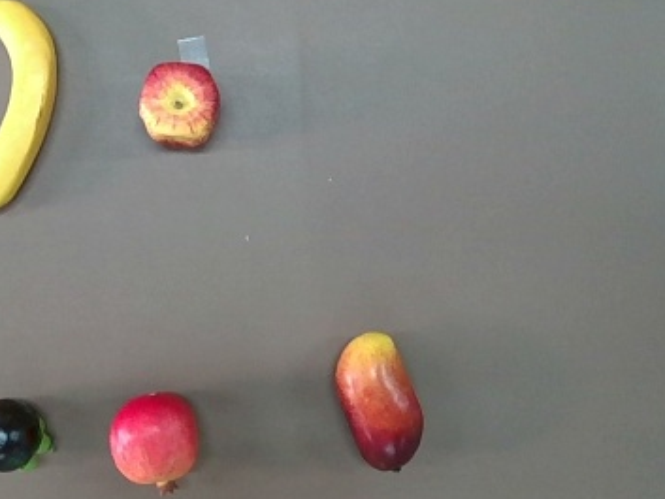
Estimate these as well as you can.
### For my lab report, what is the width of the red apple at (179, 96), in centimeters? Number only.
6.4

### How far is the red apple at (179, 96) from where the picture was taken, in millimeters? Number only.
588

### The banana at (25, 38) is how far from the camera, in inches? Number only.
24.1

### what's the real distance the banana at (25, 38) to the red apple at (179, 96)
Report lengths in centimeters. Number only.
14.5

